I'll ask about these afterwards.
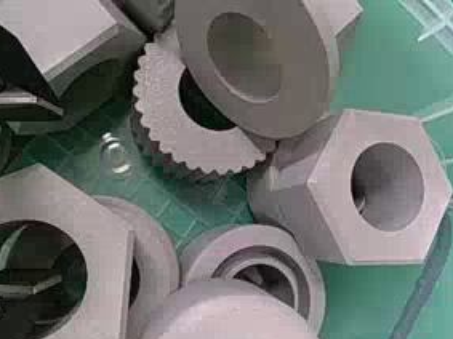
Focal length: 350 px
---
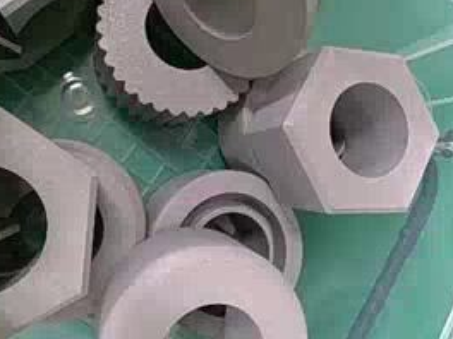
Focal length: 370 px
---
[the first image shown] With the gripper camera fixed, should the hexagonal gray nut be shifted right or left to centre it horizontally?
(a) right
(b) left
(b)
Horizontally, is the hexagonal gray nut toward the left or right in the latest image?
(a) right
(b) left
(a)
